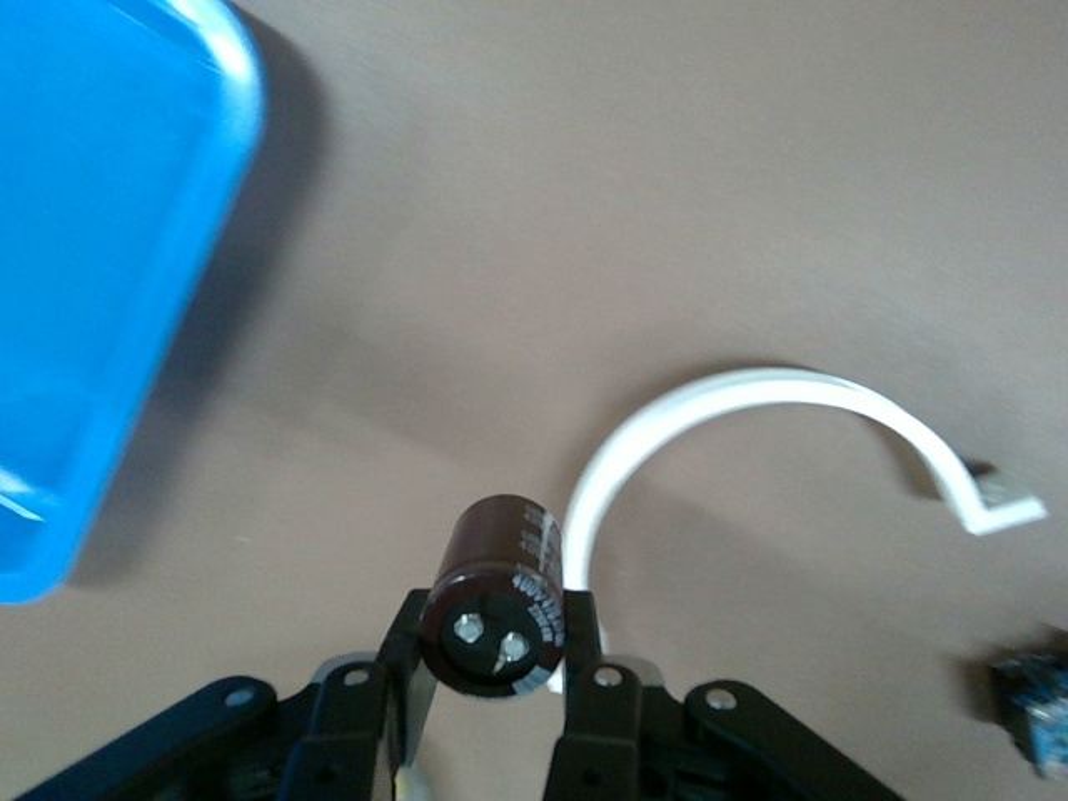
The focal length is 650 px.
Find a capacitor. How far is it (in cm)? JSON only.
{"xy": [491, 626], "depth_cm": 13.0}
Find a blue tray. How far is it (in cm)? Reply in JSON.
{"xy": [130, 117], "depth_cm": 24.4}
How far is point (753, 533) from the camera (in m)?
0.265
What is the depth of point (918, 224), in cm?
23.0
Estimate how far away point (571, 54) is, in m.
0.227
